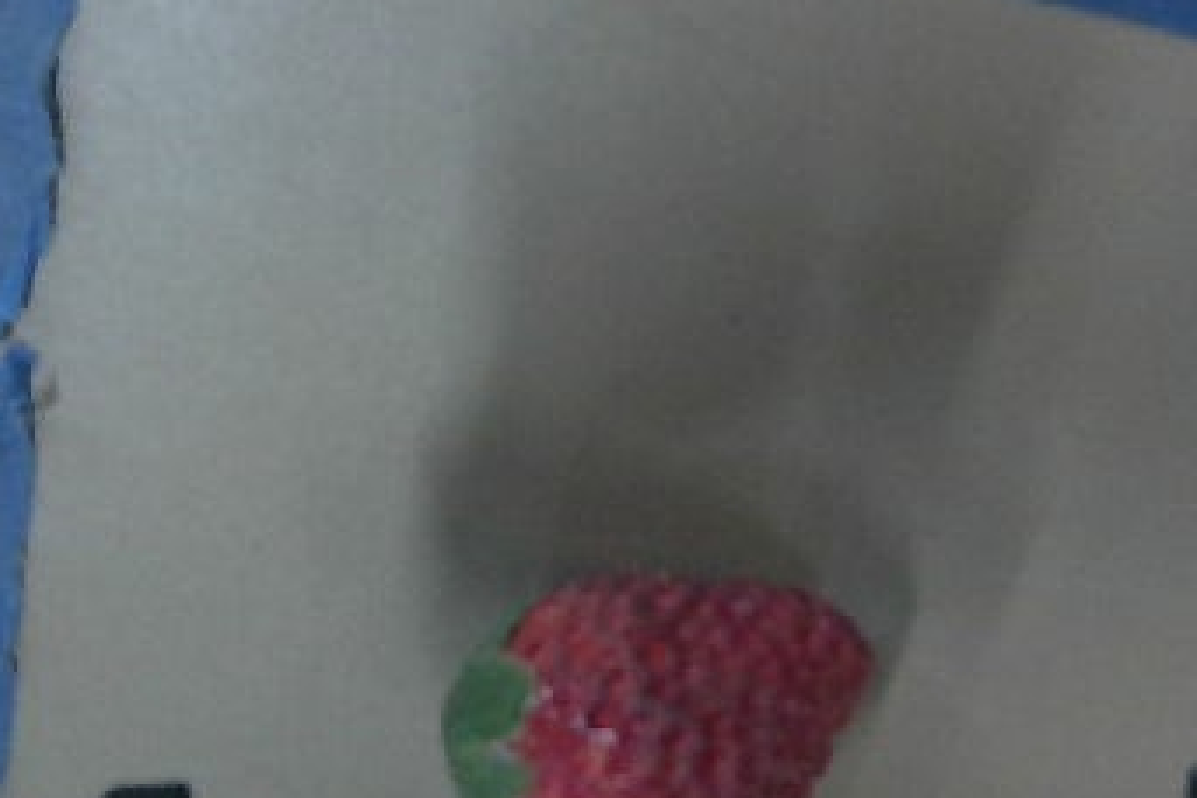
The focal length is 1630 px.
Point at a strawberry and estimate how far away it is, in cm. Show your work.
Position in the image: (642, 733)
Opposite edges: (447, 736), (824, 762)
Apparent size = √((824 - 447)² + (762 - 736)²) = 378 px
Real size ≈ 3.4 cm
Distance = focal length × real size / apparent size = 1630 × 3.4 / 378 = 14.7 cm
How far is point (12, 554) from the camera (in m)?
0.172
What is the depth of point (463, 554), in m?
0.164
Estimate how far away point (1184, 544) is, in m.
0.150
